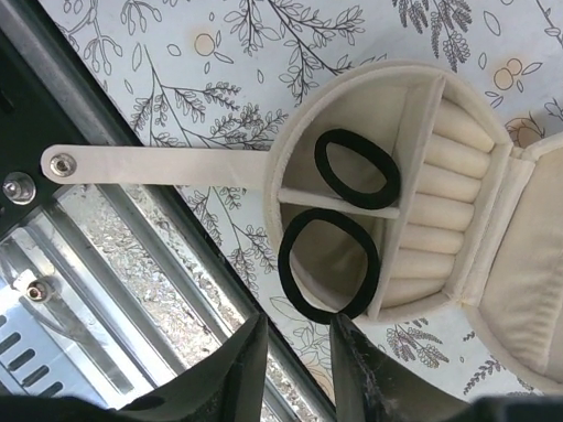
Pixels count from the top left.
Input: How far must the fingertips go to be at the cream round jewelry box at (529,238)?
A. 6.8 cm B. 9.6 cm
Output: B
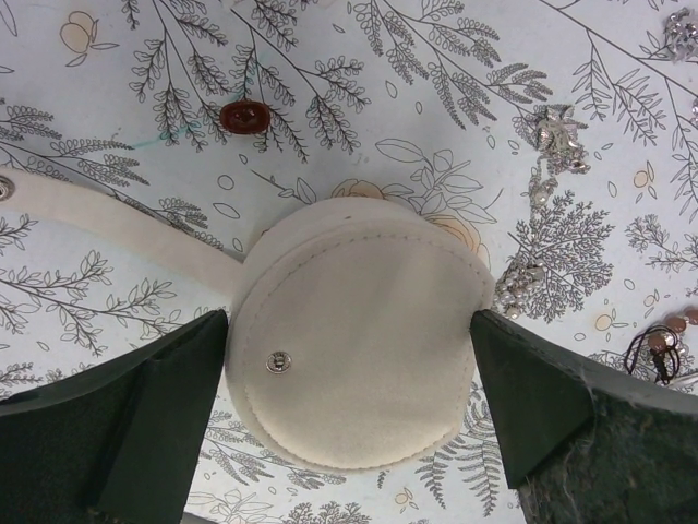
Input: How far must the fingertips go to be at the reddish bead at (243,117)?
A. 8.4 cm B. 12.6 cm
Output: A
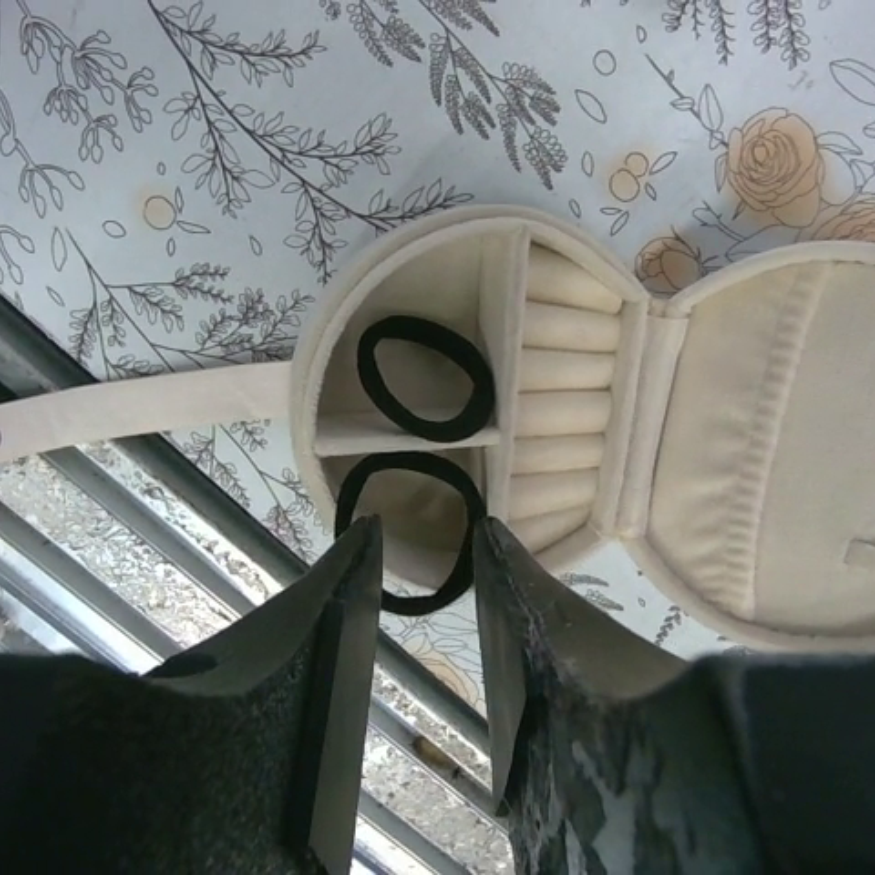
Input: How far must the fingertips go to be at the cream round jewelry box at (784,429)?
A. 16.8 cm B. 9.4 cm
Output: B
